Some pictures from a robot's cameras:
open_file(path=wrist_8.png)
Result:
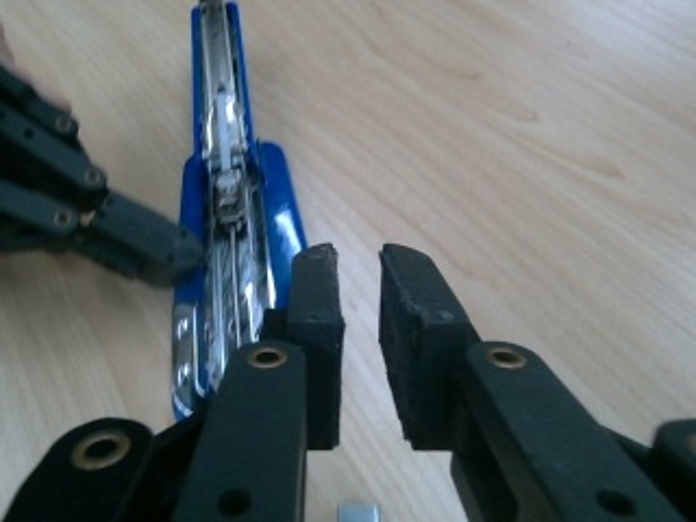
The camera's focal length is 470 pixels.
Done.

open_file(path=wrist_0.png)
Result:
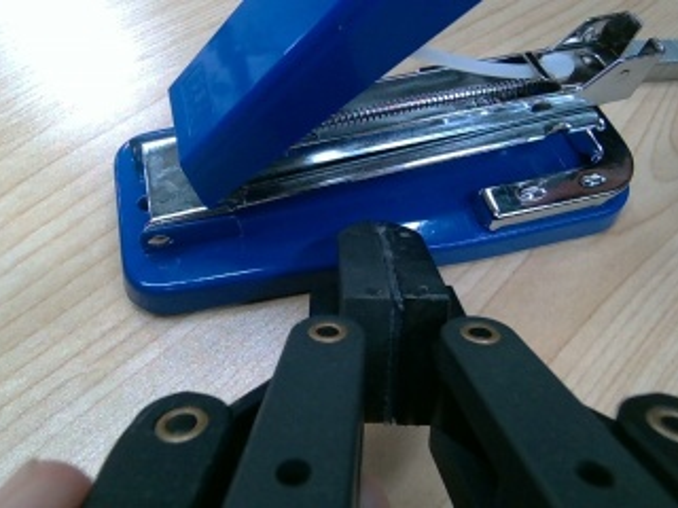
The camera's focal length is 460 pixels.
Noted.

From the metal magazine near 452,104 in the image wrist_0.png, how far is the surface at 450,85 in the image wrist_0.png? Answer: Close to 0.5 centimetres.
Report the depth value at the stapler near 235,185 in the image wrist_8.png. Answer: The stapler near 235,185 in the image wrist_8.png sits about 18.3 centimetres away.
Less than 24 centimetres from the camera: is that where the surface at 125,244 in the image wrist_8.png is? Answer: yes
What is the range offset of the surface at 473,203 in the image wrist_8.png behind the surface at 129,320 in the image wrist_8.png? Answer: 3.3 centimetres farther.
